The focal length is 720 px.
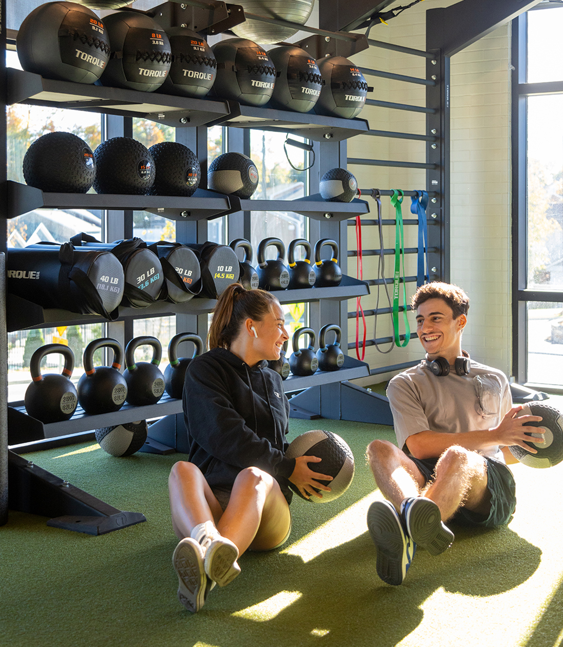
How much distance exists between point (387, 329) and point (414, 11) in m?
2.66

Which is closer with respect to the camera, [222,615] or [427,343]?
[222,615]

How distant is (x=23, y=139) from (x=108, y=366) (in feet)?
4.70

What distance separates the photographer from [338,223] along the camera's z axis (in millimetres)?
4500

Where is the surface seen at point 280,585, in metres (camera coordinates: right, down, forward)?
(0.00, 0.86, 2.36)

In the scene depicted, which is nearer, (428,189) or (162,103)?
(162,103)

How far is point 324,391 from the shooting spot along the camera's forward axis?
16.1 ft

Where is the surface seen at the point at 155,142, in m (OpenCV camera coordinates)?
(-0.80, -1.15, 4.59)

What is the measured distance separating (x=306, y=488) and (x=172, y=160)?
1792 mm

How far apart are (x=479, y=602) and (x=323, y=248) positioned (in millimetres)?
3012

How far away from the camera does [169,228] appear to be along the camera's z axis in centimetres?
468

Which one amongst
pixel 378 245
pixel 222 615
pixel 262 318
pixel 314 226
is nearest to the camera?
pixel 222 615

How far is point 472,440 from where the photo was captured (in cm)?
254

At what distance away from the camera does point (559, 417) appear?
2541 mm

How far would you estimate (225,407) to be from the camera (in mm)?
2414

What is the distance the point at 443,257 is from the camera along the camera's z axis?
549 cm

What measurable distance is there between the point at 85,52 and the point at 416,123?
373 cm

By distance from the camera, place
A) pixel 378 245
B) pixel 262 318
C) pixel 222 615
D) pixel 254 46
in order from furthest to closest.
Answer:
pixel 378 245 → pixel 254 46 → pixel 262 318 → pixel 222 615

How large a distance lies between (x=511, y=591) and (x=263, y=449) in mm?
905

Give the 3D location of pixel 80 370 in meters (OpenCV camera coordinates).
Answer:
(-1.21, 0.28, 4.35)

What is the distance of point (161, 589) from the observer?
2342 mm

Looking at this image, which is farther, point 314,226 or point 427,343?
point 314,226

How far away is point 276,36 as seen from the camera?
4.01 meters
